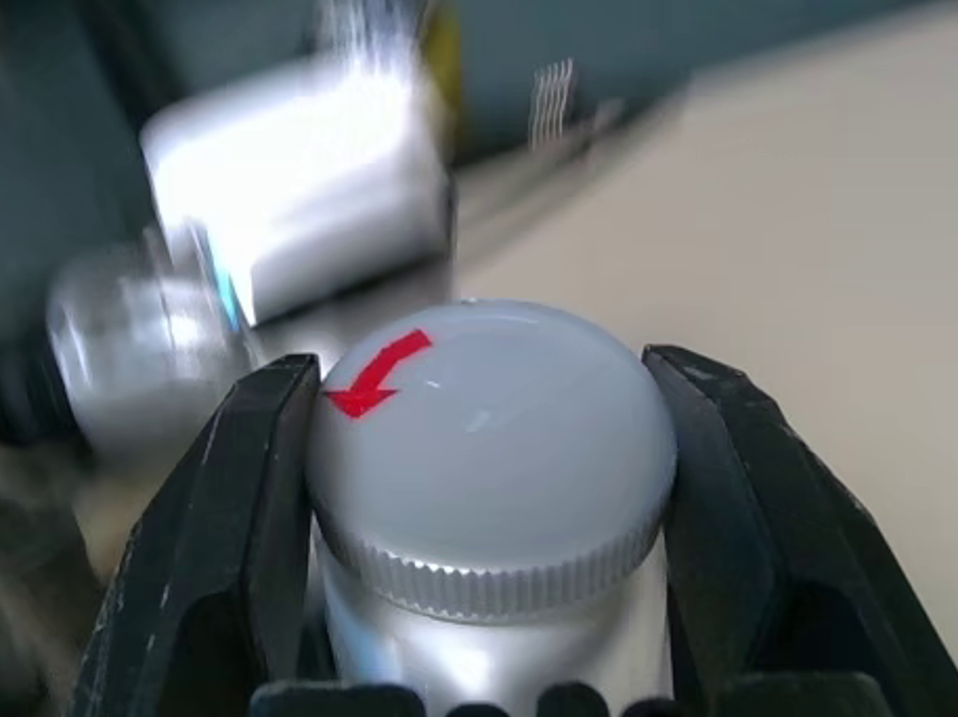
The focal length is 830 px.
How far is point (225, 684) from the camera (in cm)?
8.0
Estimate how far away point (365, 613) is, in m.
0.103
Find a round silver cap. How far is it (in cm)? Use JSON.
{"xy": [491, 424], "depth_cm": 10.7}
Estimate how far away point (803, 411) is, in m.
0.358
